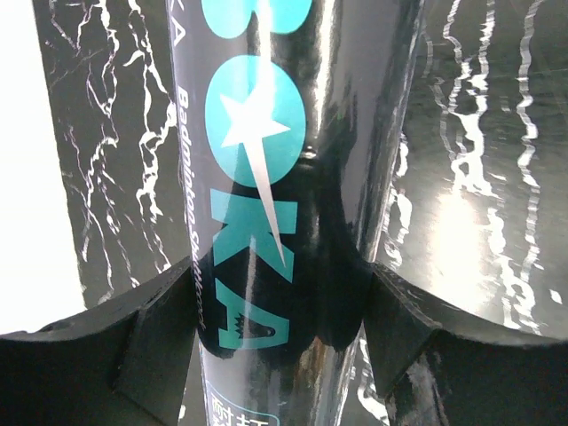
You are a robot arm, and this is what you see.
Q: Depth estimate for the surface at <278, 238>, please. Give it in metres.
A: Roughly 0.091 m.
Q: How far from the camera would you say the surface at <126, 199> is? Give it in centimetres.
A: Roughly 35.0 cm.
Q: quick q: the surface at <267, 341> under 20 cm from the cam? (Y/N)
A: Y.
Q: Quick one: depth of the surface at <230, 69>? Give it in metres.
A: Roughly 0.076 m.
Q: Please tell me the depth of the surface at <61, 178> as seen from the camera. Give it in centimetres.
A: Roughly 36.6 cm.
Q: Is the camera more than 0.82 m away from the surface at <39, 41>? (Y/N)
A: N.
